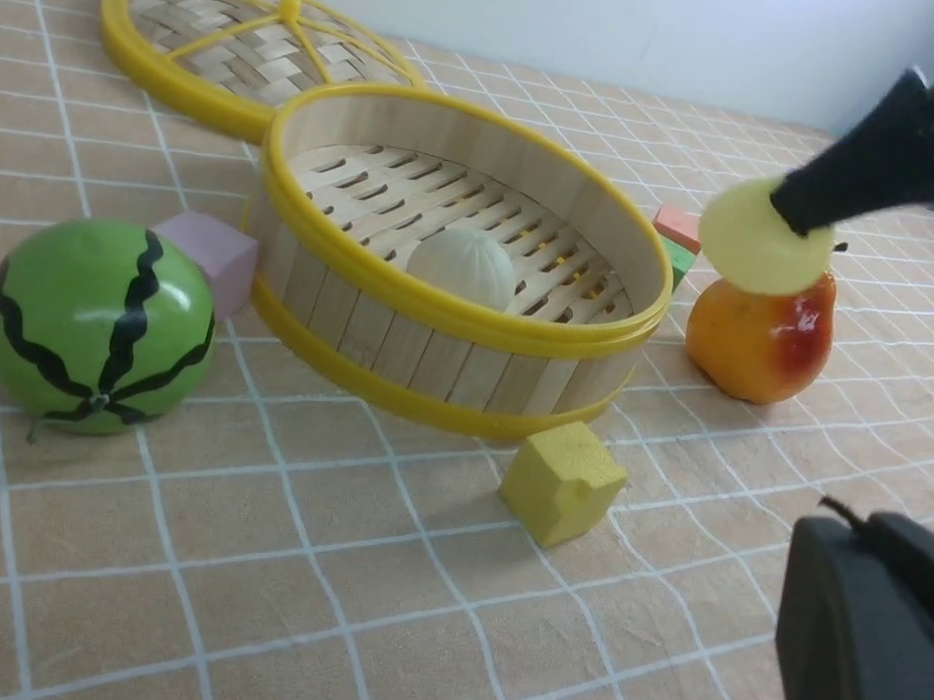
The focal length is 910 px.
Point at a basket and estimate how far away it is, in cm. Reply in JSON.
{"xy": [392, 162], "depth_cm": 54.5}
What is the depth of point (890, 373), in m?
0.655
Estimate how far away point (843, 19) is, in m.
1.033
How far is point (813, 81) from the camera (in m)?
1.084
